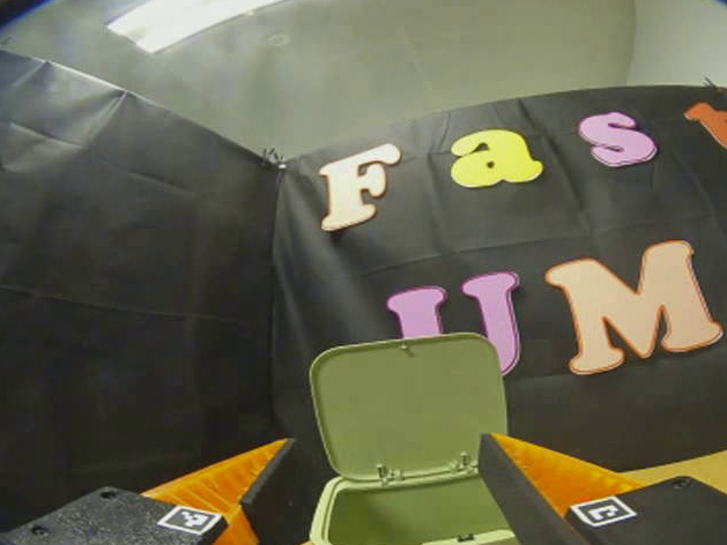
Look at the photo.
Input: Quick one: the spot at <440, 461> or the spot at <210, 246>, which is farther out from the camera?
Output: the spot at <210, 246>
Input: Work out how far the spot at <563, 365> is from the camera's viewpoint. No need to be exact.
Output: 652 mm
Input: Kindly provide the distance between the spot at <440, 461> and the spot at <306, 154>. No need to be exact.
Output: 1217 mm
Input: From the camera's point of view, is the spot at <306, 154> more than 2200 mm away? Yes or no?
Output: no
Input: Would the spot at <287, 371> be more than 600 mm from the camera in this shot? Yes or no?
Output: yes
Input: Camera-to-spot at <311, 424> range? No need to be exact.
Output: 888 mm
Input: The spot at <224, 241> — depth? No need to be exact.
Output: 923 mm
